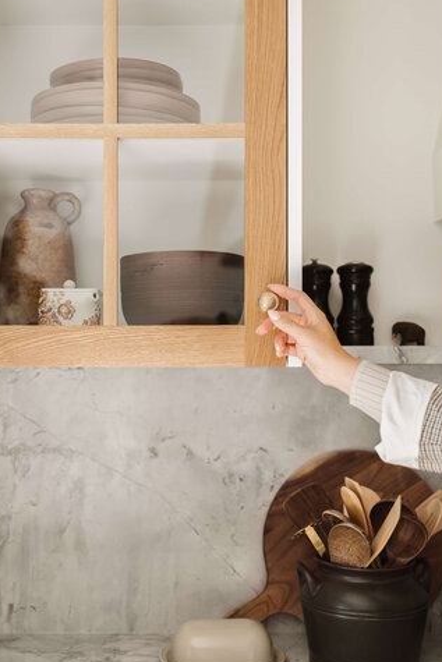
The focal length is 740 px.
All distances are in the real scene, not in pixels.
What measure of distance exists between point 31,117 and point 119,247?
256 mm

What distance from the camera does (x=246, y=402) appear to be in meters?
1.62

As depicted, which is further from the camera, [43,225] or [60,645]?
[60,645]

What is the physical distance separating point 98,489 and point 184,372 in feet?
1.05

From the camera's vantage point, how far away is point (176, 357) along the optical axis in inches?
47.2

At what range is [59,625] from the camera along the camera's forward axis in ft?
5.21

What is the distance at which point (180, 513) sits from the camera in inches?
63.4

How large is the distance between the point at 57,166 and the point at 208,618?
3.30 feet

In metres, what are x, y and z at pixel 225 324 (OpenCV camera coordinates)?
(0.01, -0.01, 1.21)

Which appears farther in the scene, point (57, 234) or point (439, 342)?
point (439, 342)

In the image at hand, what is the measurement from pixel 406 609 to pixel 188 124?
935mm

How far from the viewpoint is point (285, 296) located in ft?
3.91

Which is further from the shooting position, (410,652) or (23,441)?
(23,441)

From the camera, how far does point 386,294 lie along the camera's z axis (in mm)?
1602

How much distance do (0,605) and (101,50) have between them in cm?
116

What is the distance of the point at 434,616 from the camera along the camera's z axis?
1.62 meters

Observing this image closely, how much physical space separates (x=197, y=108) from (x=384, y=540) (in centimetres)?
84

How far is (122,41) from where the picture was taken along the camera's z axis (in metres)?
1.20

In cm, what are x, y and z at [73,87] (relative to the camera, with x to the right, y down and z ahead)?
(-24, -40, 120)

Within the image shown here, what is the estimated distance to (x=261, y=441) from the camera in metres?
1.62

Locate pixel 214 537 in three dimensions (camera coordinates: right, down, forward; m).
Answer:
(-0.02, 0.45, 1.61)
